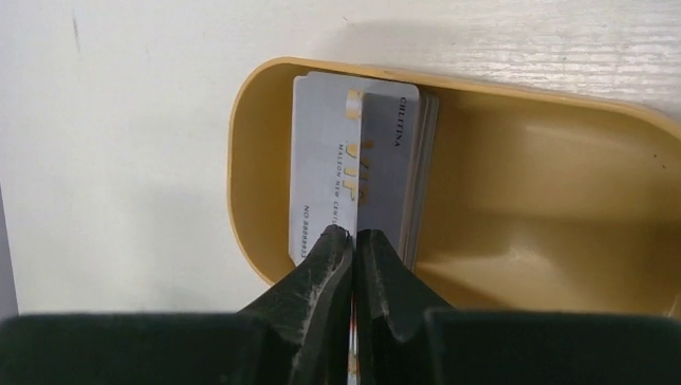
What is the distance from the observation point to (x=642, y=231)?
0.15 m

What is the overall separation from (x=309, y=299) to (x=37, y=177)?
0.53 m

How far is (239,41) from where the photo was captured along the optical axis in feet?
0.86

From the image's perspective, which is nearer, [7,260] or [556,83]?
[556,83]

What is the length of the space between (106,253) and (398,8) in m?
0.35

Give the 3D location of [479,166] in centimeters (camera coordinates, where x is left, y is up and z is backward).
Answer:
(-5.6, 1.0, -18.0)

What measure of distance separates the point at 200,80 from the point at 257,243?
127mm

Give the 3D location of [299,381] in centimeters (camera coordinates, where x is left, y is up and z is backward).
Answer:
(0.5, -2.3, -5.6)

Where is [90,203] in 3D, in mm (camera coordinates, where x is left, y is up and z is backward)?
(229, -10, -427)

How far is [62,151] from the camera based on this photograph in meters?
0.45

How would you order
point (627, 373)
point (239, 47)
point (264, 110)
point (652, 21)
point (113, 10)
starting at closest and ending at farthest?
point (627, 373) → point (652, 21) → point (264, 110) → point (239, 47) → point (113, 10)

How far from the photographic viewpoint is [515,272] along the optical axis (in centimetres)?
17.7

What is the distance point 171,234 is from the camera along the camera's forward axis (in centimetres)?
34.2

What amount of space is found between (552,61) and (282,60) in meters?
0.10

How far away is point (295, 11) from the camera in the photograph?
23.1 cm

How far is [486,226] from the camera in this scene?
182 millimetres

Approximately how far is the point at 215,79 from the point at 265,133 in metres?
0.09

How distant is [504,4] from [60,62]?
1.337 feet

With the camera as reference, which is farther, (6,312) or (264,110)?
(6,312)

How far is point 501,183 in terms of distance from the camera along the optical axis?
0.575 ft

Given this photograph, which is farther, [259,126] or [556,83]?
[259,126]

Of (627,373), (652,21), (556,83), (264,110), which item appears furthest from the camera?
(264,110)

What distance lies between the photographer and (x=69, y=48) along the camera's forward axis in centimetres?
40.5
